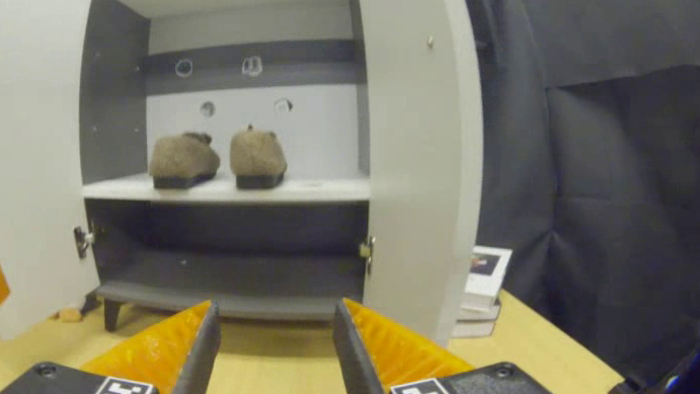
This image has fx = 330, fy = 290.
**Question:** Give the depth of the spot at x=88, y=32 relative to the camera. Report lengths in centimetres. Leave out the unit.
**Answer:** 35.2

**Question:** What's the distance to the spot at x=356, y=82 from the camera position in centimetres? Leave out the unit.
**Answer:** 65.0

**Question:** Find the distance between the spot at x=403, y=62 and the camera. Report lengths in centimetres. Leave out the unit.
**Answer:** 25.7

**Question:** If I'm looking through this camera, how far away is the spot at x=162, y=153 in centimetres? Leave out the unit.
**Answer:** 37.5

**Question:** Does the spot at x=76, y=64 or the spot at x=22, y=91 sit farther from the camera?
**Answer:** spot at x=76, y=64

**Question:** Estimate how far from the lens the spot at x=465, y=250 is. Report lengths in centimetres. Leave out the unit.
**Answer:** 19.0

